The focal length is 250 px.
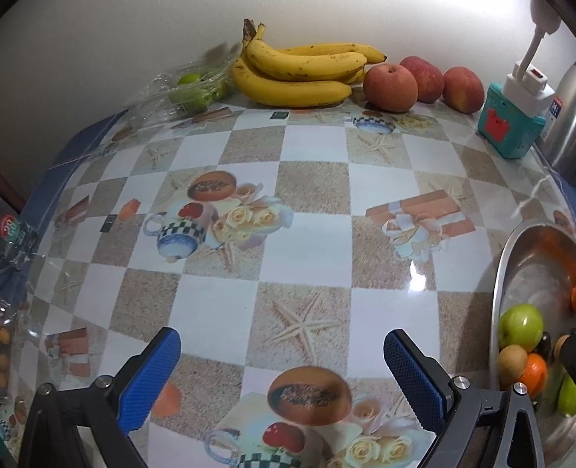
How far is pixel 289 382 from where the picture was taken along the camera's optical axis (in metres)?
0.132

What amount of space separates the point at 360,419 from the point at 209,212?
7.88 inches

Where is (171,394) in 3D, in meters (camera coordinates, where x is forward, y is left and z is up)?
(0.130, 0.081, -0.110)

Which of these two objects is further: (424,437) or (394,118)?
(394,118)

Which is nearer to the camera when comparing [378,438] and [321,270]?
[378,438]

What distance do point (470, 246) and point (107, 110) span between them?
72.1 cm

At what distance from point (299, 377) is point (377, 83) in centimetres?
31.1

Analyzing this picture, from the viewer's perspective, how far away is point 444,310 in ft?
0.469

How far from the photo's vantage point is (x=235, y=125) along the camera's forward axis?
27.9 cm

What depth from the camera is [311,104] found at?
0.278 metres

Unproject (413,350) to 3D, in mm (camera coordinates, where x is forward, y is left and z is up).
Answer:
(82, -52, -46)

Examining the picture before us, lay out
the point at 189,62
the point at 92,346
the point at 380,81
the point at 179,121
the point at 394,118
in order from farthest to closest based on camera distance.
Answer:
the point at 189,62 > the point at 179,121 > the point at 394,118 > the point at 380,81 > the point at 92,346

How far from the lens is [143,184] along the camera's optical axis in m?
0.249

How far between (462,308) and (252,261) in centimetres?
16.4

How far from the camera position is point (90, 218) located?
0.780 ft

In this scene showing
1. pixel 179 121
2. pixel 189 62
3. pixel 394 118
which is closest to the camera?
pixel 394 118

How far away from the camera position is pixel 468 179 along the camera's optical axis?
20.1cm

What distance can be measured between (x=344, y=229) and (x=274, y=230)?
0.055 metres

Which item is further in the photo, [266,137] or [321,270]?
[266,137]

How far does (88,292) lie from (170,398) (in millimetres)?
145

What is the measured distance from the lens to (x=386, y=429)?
0.351 ft

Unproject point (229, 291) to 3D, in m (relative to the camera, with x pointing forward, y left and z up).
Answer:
(0.170, 0.042, -0.041)

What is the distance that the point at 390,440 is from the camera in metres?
0.102
